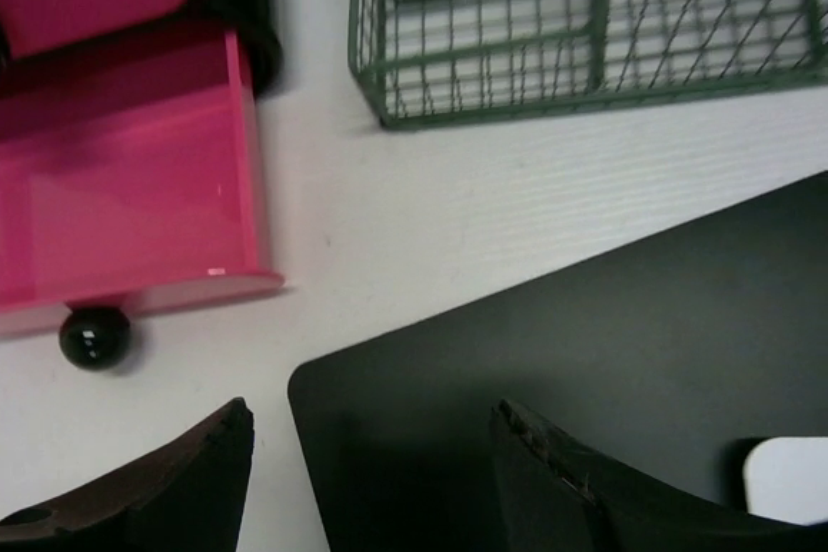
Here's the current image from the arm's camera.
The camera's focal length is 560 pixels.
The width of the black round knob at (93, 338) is 29 millimetres.
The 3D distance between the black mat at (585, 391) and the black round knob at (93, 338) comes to 202 millimetres.
